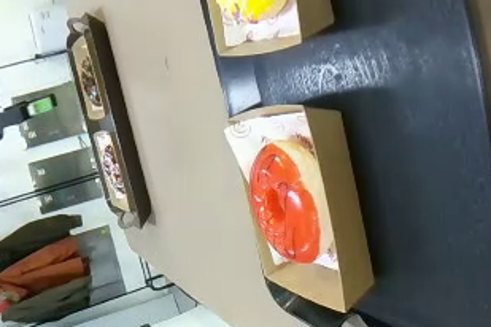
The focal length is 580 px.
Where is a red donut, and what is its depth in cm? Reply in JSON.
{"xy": [286, 186], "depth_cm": 41.1}
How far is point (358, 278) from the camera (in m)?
0.380
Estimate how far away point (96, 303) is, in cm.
460.1
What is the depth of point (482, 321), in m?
0.295
